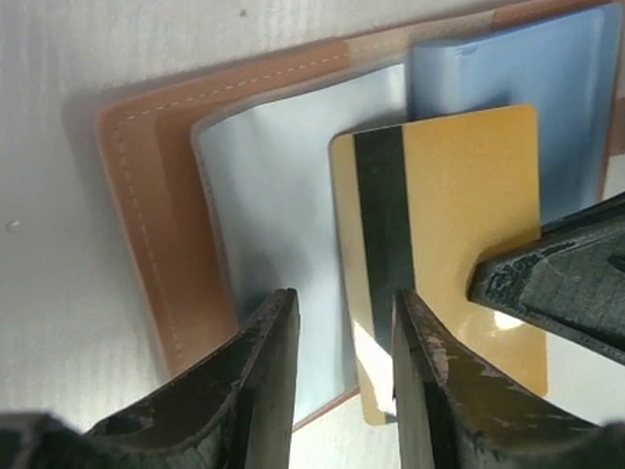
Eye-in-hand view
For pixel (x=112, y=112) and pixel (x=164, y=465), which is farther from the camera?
Pixel (x=112, y=112).
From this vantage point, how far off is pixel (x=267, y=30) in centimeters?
12.9 cm.
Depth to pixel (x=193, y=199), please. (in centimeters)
13.5 cm.
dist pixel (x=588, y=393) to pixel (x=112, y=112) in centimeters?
27.2 cm.
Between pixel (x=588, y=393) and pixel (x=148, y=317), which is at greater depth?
Pixel (x=588, y=393).
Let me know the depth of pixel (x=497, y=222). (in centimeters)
16.3 cm.
